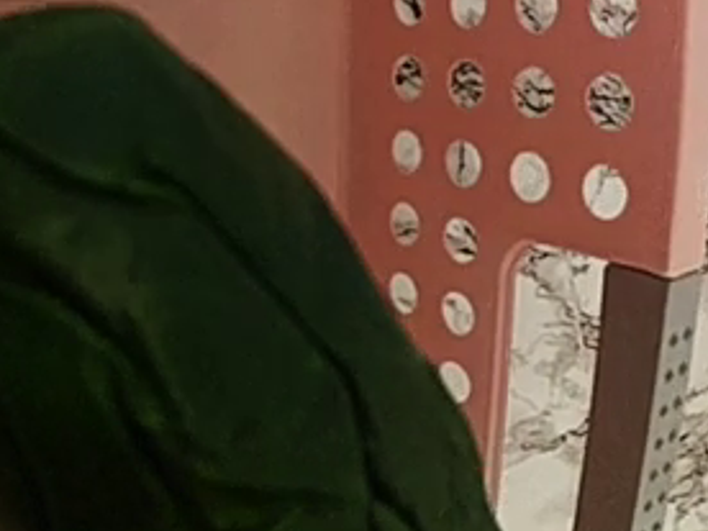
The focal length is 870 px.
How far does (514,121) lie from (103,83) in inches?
3.75

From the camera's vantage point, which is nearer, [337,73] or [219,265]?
[219,265]

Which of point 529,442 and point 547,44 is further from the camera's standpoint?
point 529,442

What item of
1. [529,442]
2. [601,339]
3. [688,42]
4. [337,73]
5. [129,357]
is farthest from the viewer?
[529,442]

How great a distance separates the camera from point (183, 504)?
64 millimetres

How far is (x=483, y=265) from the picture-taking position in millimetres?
160

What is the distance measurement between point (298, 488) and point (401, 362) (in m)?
0.015

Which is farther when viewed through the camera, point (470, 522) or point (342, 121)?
point (342, 121)

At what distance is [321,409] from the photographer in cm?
6.9

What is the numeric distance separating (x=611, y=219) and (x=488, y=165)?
0.089ft

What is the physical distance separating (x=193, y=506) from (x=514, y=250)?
0.330 feet

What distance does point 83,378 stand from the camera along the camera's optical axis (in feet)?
0.207

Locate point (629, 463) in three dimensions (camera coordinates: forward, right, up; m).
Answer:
(0.142, 0.047, -0.035)

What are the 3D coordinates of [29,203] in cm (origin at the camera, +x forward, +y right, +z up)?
(6.2, -2.5, 0.4)

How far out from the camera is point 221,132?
7.1cm

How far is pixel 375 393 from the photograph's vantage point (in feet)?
0.234

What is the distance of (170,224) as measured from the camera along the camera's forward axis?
66 millimetres

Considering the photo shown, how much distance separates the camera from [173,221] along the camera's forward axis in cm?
6.6

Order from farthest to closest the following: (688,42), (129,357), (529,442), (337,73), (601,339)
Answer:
1. (529,442)
2. (337,73)
3. (601,339)
4. (688,42)
5. (129,357)

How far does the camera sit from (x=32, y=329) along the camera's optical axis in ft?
0.206

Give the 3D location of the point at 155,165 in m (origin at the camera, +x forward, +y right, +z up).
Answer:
(0.067, -0.016, 0.008)

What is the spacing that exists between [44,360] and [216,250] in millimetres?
16
